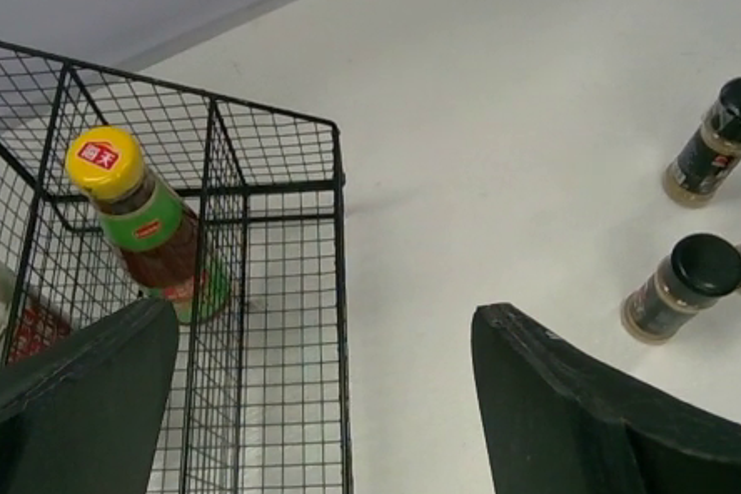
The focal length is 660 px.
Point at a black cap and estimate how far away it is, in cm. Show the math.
Position in the image: (706, 262)
Endpoints: (682, 240), (733, 291)
Size in the image = √((733 − 682)² + (291 − 240)²) = 72 px
Actual size ≈ 3.9 cm
Depth = focal length × actual size / size in the image = 660 × 3.9 / 72 = 35.8 cm
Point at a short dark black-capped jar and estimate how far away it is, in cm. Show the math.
Position in the image: (731, 129)
Endpoints: (697, 129), (740, 158)
Size in the image = √((740 − 697)² + (158 − 129)²) = 52 px
Actual size ≈ 3.4 cm
Depth = focal length × actual size / size in the image = 660 × 3.4 / 52 = 43.2 cm
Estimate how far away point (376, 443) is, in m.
0.445
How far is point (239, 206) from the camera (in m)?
0.521
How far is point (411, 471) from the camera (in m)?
0.435
